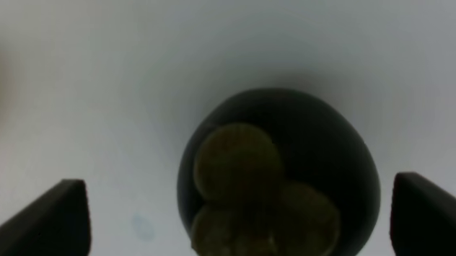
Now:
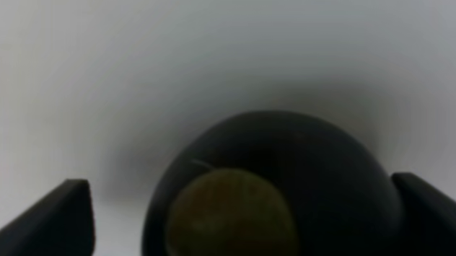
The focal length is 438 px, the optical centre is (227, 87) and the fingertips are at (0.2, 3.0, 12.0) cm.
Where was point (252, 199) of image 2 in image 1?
[247, 139]
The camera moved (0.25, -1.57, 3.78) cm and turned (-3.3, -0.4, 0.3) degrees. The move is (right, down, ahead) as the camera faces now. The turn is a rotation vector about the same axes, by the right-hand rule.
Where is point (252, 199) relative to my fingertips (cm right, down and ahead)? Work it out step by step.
Same point in image 1: (247, 139)
Lens distortion: small
Corrected for the turn = (247, 139) rotated by (3.3, 0.4, -0.3) degrees = (250, 113)
Disparity in y = 113 - 199 = -86 px
Pixels from centre = 113 - 87 = 26 px
Depth = (focal length · move down - pixels from centre · move ahead) / disparity = (438 · (-1.57) - 26 · 3.78) / (-86) = (-687.66 - 98.28) / (-86) = -785.94 / (-86) = 9.1 cm
Right of the camera = (x - centre x) · depth / focal length = (252 - 227) · 9.1 / 438 = 0.5 cm
Down from the camera = (y - centre y) · depth / focal length = (199 - 87) · 9.1 / 438 = 2.3 cm
From the fingertips = (right, down, depth) - fingertips = (0.5, 2.3, 9.1) - (0.2, 3.0, 12.0) = (0.3, -0.7, -2.9) cm
Between the fingers? maybe
